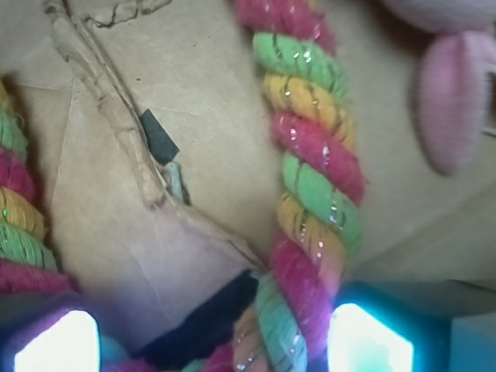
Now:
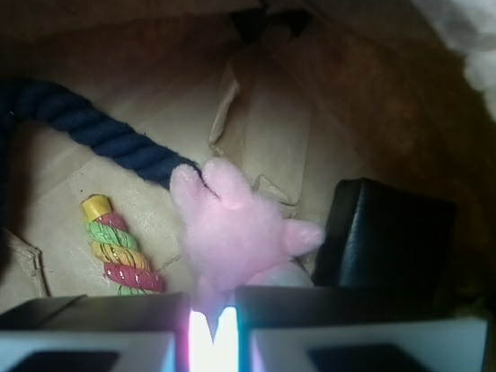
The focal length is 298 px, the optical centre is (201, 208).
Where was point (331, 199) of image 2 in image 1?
out of view
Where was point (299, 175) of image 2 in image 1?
out of view
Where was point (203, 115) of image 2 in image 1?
out of view
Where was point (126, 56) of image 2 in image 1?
out of view
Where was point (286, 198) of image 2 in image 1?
out of view
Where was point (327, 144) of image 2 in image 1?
out of view
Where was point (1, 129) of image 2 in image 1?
out of view
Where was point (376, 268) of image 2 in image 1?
out of view
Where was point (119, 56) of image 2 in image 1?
out of view
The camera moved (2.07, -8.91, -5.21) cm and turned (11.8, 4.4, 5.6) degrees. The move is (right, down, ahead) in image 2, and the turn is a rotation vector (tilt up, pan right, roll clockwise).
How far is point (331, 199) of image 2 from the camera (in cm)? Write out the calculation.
In image 1: out of view, so can't triangulate
Depth by eye ≈ 13.1 cm
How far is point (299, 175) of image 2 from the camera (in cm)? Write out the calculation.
In image 1: out of view, so can't triangulate
Depth by eye ≈ 13.3 cm
